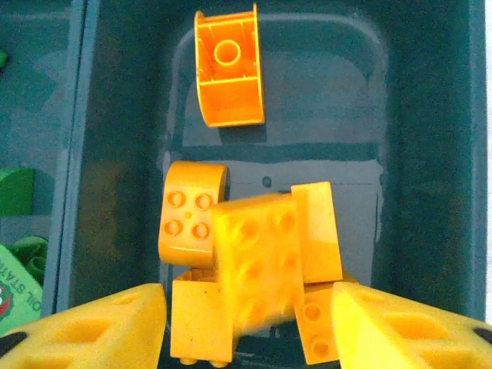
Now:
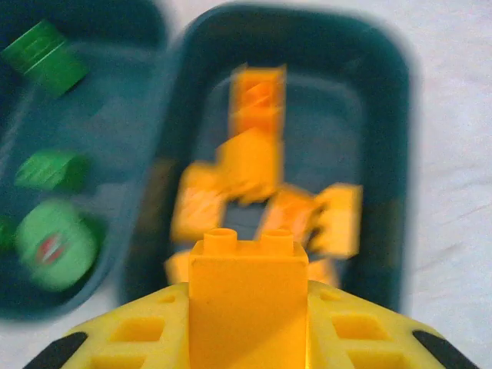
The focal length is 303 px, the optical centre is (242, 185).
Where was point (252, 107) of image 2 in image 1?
[223, 74]
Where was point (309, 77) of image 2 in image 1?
[304, 12]
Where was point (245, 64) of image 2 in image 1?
[211, 8]
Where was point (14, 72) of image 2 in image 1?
out of view
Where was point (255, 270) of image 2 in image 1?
moved
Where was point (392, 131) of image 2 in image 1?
[438, 81]
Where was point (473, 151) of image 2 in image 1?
out of view
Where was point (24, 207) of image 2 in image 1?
out of view
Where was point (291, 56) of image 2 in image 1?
out of view
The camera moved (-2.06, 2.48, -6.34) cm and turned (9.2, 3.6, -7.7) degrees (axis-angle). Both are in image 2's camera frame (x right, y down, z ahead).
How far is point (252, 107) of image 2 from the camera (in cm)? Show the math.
Same point in image 1: (223, 74)
Lens distortion: small
Without the rotation = (223, 74) rotated by (-9.2, -3.6, 7.7) degrees = (216, 123)
Disparity in x = 216 - 252 = -36 px
Pixels from centre = 216 - 242 = -26 px
Depth = (focal length * move right - pixels from centre * move ahead) / disparity = (303 * (-2.06) - (-26) * (-6.34)) / (-36) = (-624.18 - 164.84) / (-36) = -789.02 / (-36) = 21.9 cm
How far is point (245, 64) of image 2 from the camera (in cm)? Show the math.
Same point in image 1: (211, 8)
Lens distortion: small
Without the rotation = (211, 8) rotated by (-9.2, -3.6, 7.7) degrees = (214, 64)
Disparity in x = 214 - 245 = -31 px
Pixels from centre = 214 - 242 = -28 px
Depth = (focal length * move right - pixels from centre * move ahead) / disparity = (303 * (-2.06) - (-28) * (-6.34)) / (-31) = (-624.18 - 177.52) / (-31) = -801.7 / (-31) = 25.9 cm
